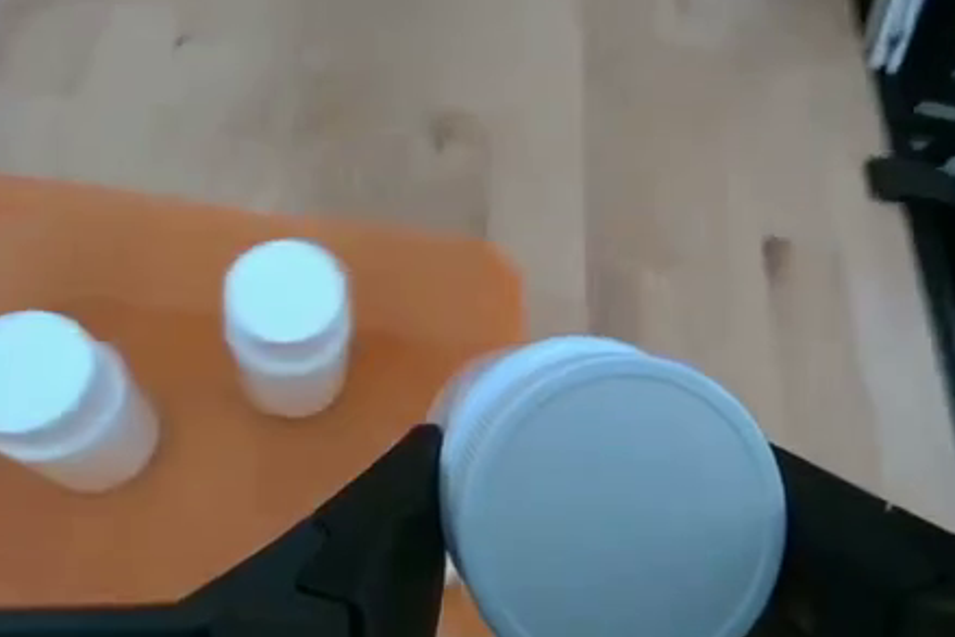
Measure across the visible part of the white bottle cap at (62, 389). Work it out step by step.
True span: about 3.9 cm
Opposite edges: (13, 458), (97, 341)
Apparent span = sqrt((97 - 13)^2 + (458 - 341)^2) = 144 px
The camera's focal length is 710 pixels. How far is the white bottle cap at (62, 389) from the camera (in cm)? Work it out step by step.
Depth = focal length * true span / apparent span = 710 * 3.9 / 144 = 19.2 cm
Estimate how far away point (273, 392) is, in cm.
23.9
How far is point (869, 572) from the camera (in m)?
0.063
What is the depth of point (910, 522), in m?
0.071
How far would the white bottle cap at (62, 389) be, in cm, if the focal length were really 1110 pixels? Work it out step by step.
Depth = focal length * true span / apparent span = 1110 * 3.9 / 144 = 30.1 cm
